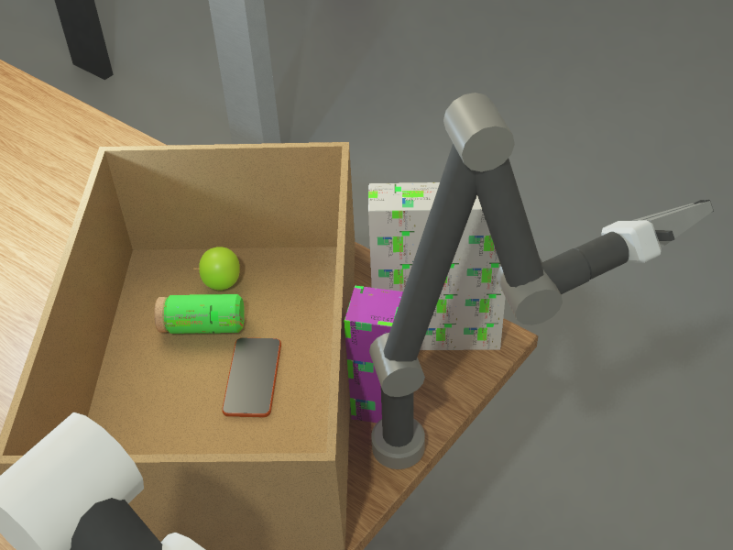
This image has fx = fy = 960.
Need depth of pixel (x=101, y=348) from the camera. [feet] Answer in JSON.
Answer:
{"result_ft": 4.9}
What is the depth value of the phone located at (x=252, y=378)? [feet] Answer in JSON.
Answer:
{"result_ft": 4.8}
Is pixel (x=355, y=175) set back farther from the camera than pixel (x=208, y=269)? Answer in JSON.
Answer:
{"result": true}
Pixel (x=616, y=392) and the jar located at (x=200, y=313): which of them is farther from the lens? Answer in JSON.
Answer:
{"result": "pixel (x=616, y=392)"}
Where along the depth axis is pixel (x=81, y=379), counting from the camera? [feet] Answer in JSON.
Answer:
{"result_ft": 4.6}
Pixel (x=537, y=150) further away than pixel (x=54, y=244)? Answer in JSON.
Answer:
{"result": true}
